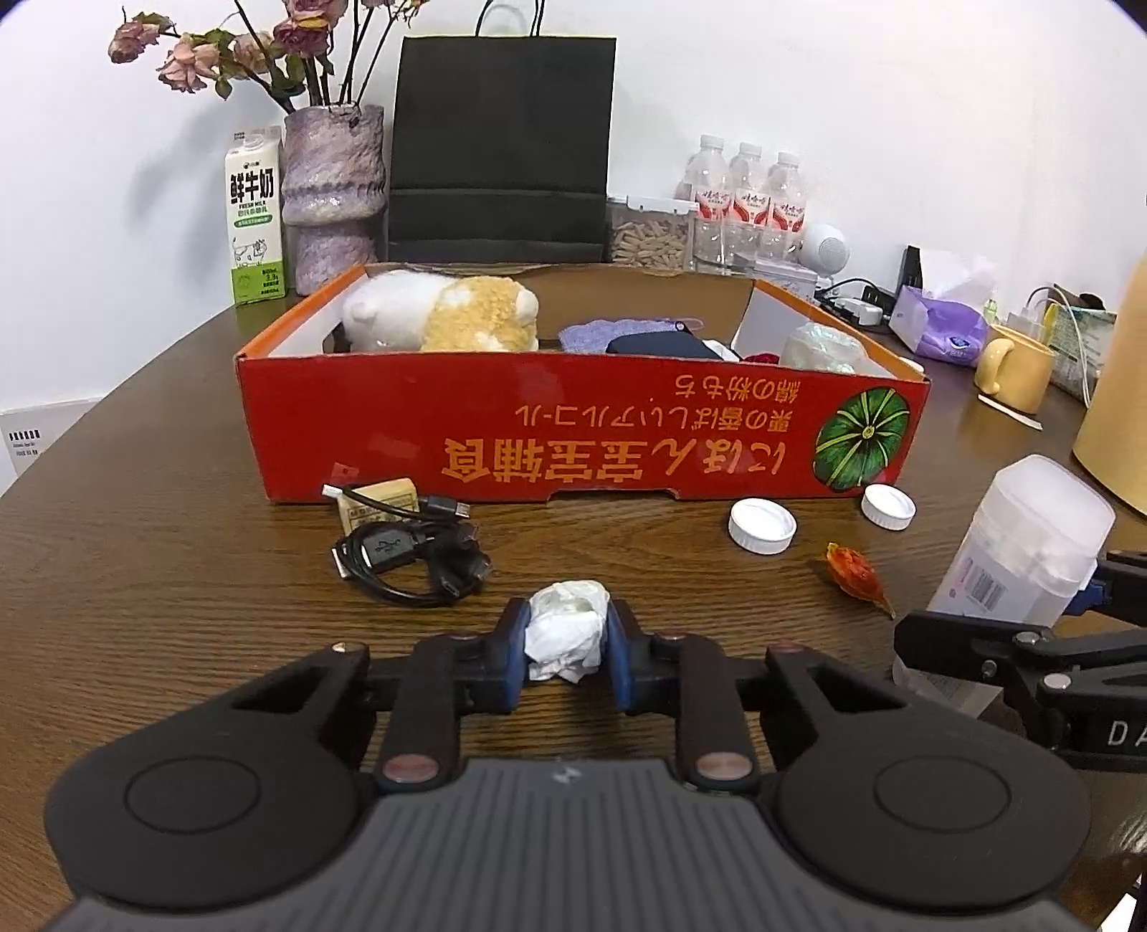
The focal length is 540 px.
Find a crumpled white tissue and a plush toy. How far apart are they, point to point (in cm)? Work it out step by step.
Crumpled white tissue: at (565, 629), depth ~ 13.8 cm
Plush toy: at (445, 316), depth ~ 27.0 cm
Difference in the image plane ~ 14.2 cm
Depth difference = 27.0 - 13.8 = 13.2 cm
Distance = sqrt(difference in the image plane**2 + depth difference**2) = sqrt(14.2**2 + 13.2**2) = 19.4 cm
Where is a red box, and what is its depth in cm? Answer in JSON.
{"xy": [574, 431], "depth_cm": 21.7}
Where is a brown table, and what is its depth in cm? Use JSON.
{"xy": [180, 574], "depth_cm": 17.9}
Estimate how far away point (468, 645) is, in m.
0.10
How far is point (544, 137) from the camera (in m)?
0.52
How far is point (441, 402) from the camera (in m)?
0.20
